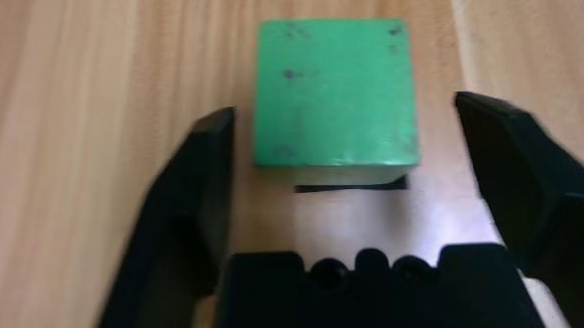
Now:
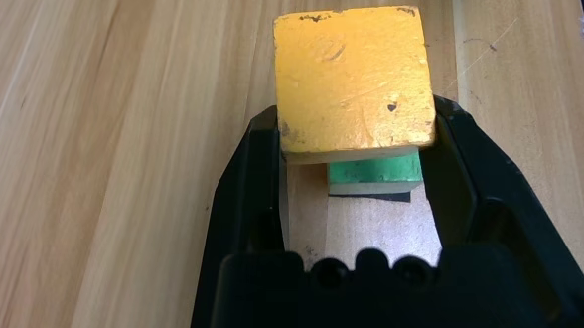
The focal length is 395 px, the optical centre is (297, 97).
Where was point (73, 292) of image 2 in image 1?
out of view
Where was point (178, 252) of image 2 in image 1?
[86, 295]
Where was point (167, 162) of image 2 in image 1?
[67, 168]
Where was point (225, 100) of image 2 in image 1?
[146, 77]
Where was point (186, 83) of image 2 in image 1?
[91, 59]
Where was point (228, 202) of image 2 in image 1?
on the gripper
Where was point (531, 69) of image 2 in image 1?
out of view
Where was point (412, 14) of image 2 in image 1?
moved
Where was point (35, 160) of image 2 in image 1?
out of view
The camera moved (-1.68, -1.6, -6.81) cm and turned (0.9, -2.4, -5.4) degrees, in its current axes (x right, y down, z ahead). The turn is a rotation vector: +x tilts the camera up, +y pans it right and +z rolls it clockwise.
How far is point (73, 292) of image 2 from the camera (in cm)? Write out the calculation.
Same point in image 1: out of view, so can't triangulate
Depth by eye ≈ 22.3 cm
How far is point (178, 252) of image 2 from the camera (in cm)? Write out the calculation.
Same point in image 1: (86, 295)
Lens distortion: small
With the camera's turn undone = (86, 295) rotated by (-0.9, 2.4, 5.4) degrees = (88, 279)
Shift in x = 88 - 178 = -90 px
Pixels from centre = 88 - 297 = -209 px
Depth = (focal length · move right - pixels from centre · move ahead) / shift = (395 · (-1.68) - (-209) · (-6.81)) / (-90) = (-663.6 - 1423.29) / (-90) = -2086.89 / (-90) = 23.2 cm
